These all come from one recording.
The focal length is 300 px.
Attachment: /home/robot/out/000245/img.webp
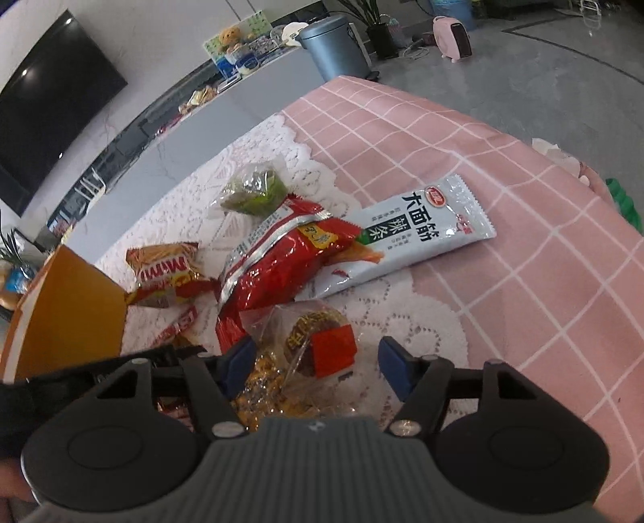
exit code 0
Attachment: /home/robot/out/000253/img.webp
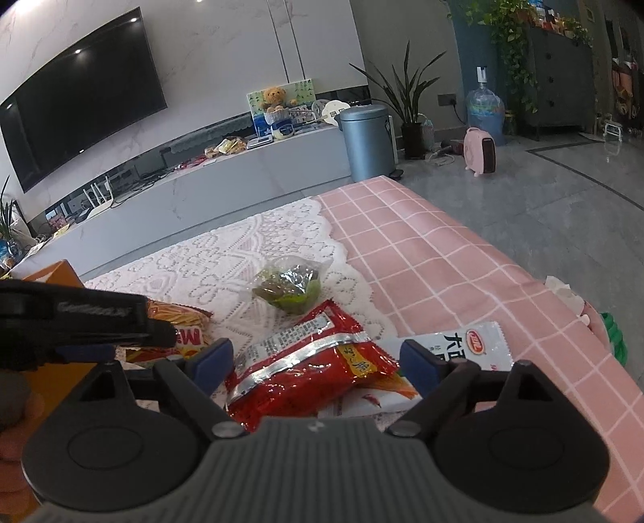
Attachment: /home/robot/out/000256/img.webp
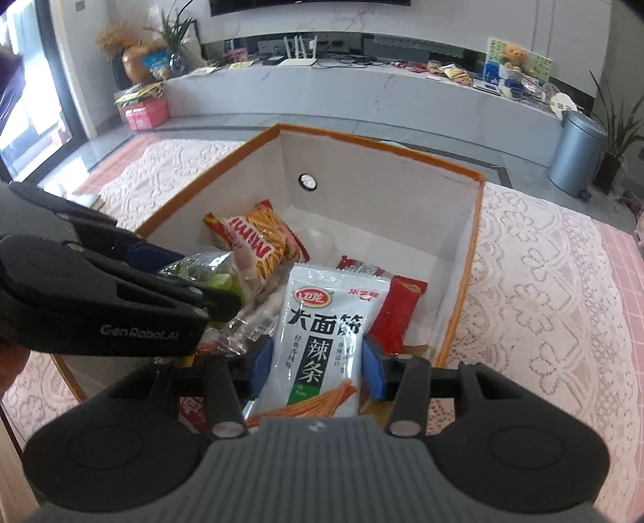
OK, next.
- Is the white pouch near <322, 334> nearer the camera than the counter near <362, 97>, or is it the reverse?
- the white pouch
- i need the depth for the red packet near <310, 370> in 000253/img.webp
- 0.180 meters
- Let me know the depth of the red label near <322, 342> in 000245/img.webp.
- 0.124 meters
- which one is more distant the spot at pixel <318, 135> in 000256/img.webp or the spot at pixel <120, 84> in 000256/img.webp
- the spot at pixel <120, 84> in 000256/img.webp
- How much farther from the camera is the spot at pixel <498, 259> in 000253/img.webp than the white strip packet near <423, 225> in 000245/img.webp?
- 0.083 meters
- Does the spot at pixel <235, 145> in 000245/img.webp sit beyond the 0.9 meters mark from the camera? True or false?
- false
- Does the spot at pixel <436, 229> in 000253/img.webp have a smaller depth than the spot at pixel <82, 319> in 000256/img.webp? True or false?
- false
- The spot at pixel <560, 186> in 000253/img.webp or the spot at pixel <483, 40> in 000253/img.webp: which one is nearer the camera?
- the spot at pixel <560, 186> in 000253/img.webp
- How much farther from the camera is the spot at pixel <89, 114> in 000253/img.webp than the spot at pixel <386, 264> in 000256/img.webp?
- 0.845 meters
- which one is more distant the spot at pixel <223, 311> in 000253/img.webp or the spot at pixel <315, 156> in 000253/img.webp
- the spot at pixel <315, 156> in 000253/img.webp
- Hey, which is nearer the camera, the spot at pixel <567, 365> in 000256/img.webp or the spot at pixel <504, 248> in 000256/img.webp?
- the spot at pixel <567, 365> in 000256/img.webp
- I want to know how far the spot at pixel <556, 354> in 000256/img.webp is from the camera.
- 0.225 meters
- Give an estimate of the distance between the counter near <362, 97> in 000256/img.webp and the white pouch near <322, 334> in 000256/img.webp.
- 1.549 meters
